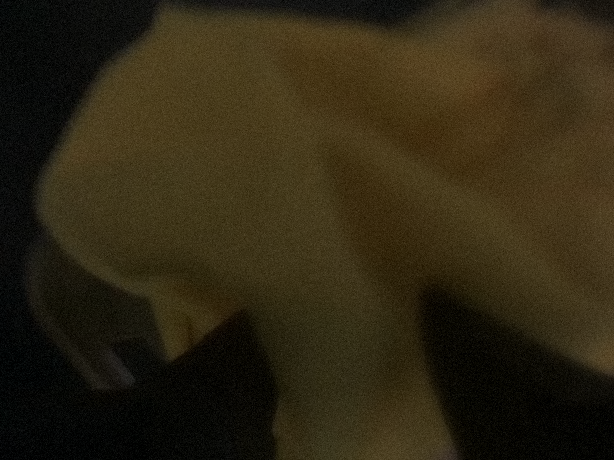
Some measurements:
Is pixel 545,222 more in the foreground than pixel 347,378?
No.
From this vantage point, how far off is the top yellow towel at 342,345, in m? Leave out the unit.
0.098
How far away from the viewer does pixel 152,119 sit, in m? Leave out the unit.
0.108
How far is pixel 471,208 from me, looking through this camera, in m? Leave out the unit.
0.106
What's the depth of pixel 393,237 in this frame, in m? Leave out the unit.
0.109
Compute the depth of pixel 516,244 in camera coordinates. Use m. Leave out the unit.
0.105
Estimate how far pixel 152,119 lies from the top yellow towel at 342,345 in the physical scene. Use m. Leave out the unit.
0.075
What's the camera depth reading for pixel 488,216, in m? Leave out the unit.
0.106
